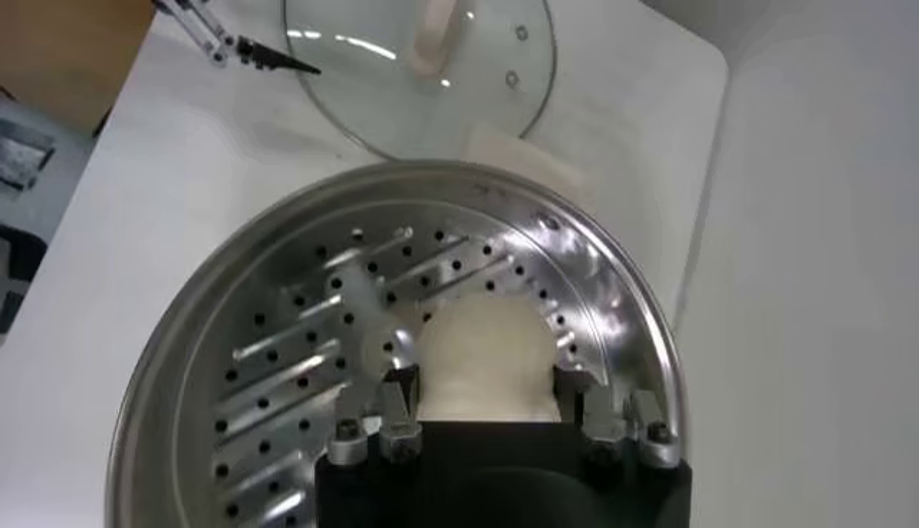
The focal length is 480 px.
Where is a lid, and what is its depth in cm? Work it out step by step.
Pixel: (435, 66)
Endpoints: (302, 79), (552, 79)
Apparent span = 552 - 302 = 250 px
Real span ≈ 26.4 cm
Depth = focal length × real span / apparent span = 480 × 26.4 / 250 = 50.7 cm
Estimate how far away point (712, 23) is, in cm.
63.7
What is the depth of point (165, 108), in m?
0.416
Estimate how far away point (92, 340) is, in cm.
38.3
